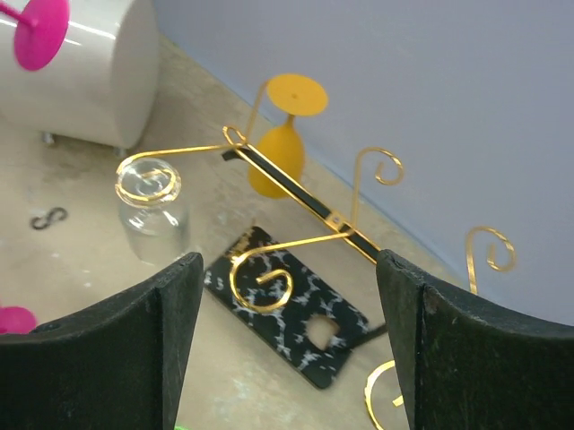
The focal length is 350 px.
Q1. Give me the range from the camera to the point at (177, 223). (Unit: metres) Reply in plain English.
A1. The point at (177, 223) appears at a camera distance of 0.347 m.

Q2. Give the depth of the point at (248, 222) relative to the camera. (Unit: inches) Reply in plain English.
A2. Looking through the camera, the point at (248, 222) is about 25.4 in away.

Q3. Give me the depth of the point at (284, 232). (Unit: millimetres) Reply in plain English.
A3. Relative to the camera, the point at (284, 232) sits at a depth of 654 mm.

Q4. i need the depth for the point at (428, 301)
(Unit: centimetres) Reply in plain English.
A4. The camera sees the point at (428, 301) at a depth of 9.5 cm.

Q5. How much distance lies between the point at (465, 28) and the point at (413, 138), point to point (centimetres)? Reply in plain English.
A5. The point at (465, 28) and the point at (413, 138) sit about 18.4 cm from each other.

